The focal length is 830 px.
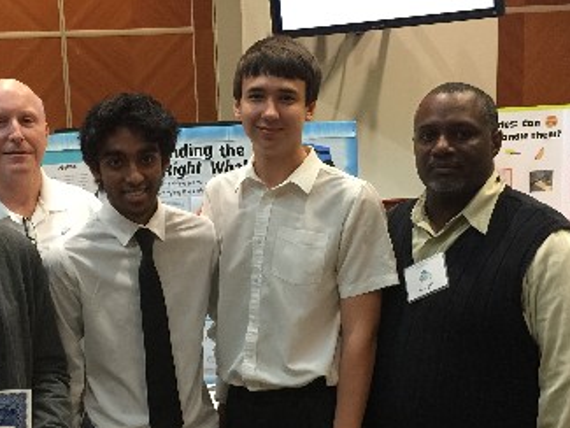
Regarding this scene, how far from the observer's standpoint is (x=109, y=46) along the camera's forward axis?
723 cm

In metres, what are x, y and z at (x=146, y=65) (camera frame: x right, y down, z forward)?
(-1.21, -1.29, 7.31)

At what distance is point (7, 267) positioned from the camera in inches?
62.3

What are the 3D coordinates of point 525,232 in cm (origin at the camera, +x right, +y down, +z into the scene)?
(47, 4, 171)

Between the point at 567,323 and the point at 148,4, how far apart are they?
6222 mm

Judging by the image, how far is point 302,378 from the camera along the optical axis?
71.5 inches

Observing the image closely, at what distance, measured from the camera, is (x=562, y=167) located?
496 cm

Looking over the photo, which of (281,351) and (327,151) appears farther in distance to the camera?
(327,151)

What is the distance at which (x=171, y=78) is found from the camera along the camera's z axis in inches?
290

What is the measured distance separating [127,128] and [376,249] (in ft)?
1.96

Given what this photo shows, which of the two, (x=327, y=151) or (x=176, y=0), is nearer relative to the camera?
(x=327, y=151)

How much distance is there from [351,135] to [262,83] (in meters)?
1.74

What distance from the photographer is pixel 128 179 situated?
5.76 feet

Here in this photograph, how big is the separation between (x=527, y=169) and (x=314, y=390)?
11.2 feet

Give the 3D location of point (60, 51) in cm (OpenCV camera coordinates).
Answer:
(-193, -139, 715)

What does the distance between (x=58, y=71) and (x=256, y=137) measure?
571cm

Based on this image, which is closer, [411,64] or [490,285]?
[490,285]

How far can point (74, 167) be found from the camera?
3.44 m

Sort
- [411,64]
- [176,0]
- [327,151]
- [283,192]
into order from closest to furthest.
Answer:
[283,192] → [327,151] → [411,64] → [176,0]

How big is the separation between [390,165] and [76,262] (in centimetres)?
324

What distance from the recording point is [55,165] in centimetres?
342

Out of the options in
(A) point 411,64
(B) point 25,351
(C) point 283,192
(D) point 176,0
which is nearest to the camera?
(B) point 25,351

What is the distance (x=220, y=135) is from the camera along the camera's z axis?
338 cm
